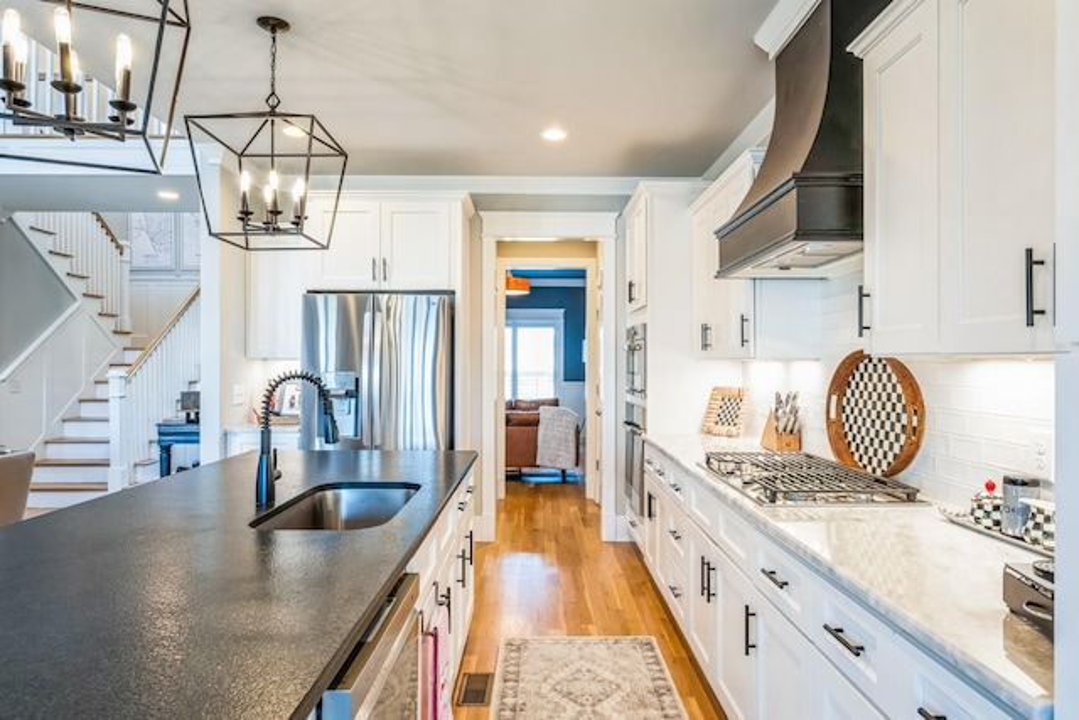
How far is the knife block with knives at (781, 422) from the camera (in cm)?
308.2
